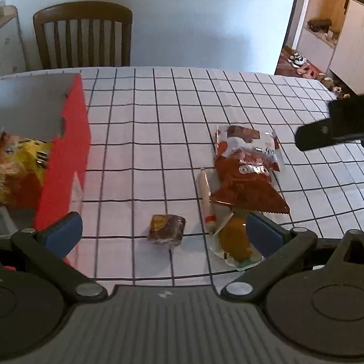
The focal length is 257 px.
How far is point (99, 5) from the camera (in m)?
0.860
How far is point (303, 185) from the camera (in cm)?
31.4
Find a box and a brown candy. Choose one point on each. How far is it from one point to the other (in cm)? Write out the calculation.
Box: at (64, 161), depth ~ 22.1 cm
Brown candy: at (166, 230), depth ~ 23.4 cm
Difference across the image ~ 11.3 cm
Depth difference = 23.4 - 22.1 = 1.3 cm
Straight-line distance = sqrt(difference across the image**2 + depth difference**2) = sqrt(11.3**2 + 1.3**2) = 11.4 cm
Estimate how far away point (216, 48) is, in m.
1.127
